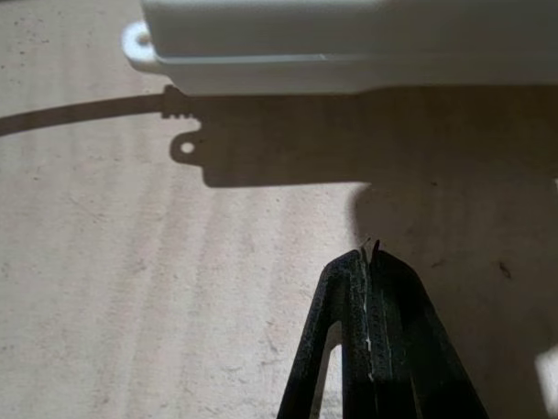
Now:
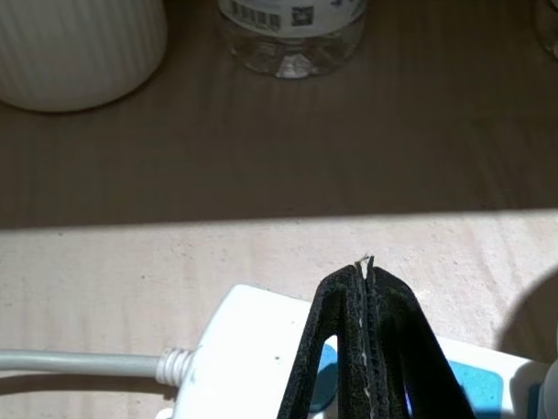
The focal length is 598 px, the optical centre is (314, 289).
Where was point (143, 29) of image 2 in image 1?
out of view
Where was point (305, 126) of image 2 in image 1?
out of view
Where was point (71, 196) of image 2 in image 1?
out of view
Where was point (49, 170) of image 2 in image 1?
out of view
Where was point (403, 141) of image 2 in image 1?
out of view
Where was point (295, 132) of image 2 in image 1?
out of view
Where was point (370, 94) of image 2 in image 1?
out of view
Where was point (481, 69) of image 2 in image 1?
out of view
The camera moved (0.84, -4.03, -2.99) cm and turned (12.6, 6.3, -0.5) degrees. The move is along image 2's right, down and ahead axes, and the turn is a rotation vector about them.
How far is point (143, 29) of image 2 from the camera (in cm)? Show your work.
Match in image 1: out of view, so can't triangulate
Depth ≈ 25.6 cm
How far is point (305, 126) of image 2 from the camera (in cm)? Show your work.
Match in image 1: out of view, so can't triangulate
Depth ≈ 26.4 cm
